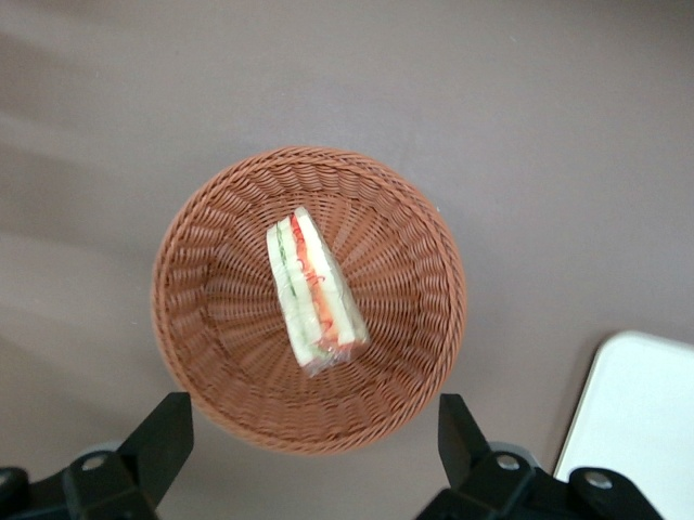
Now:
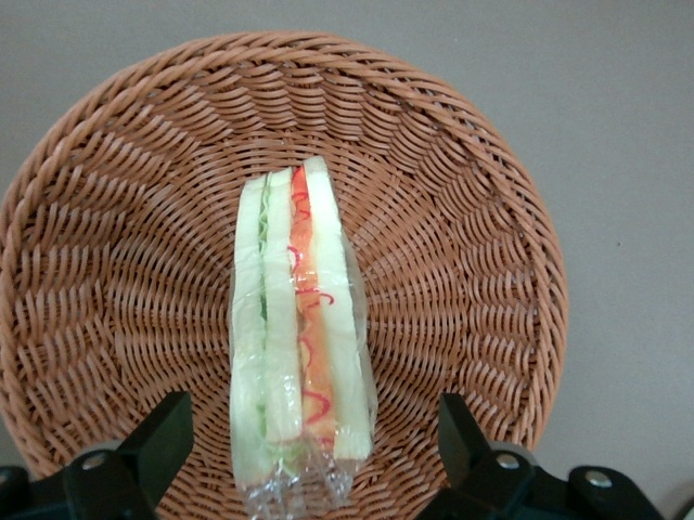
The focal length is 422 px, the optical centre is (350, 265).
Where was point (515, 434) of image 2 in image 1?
[450, 327]
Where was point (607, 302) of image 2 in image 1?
[501, 238]
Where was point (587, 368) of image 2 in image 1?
[501, 282]
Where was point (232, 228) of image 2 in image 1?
[266, 257]
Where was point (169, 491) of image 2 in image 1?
[272, 412]
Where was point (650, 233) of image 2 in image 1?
[514, 189]
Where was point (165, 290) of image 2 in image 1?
[239, 302]
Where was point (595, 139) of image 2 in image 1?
[462, 144]
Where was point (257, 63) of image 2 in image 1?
[256, 171]
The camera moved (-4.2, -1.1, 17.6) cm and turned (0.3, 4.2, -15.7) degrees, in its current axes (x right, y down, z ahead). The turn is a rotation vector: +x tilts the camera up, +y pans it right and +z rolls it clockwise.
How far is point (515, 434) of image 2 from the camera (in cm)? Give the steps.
Match in image 1: (450, 327)
Lens distortion: small
Without the rotation = (450, 327) rotated by (-0.3, -4.2, 15.7) degrees = (398, 349)
Disparity in x = 398 - 515 = -117 px
Pixels from centre = 398 - 350 = 48 px
Depth = (focal length * move right - pixels from centre * move ahead) / disparity = (422 * (-4.2) - 48 * 17.6) / (-117) = (-1772.4 - 844.8) / (-117) = -2617.2 / (-117) = 22.4 cm
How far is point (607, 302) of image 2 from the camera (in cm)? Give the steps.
Match in image 1: (501, 238)
Lens distortion: small
Without the rotation = (501, 238) rotated by (-0.3, -4.2, 15.7) degrees = (469, 278)
Disparity in x = 469 - 607 = -138 px
Pixels from centre = 469 - 350 = 119 px
Depth = (focal length * move right - pixels from centre * move ahead) / disparity = (422 * (-4.2) - 119 * 17.6) / (-138) = (-1772.4 - 2094.4) / (-138) = -3866.8 / (-138) = 28.0 cm
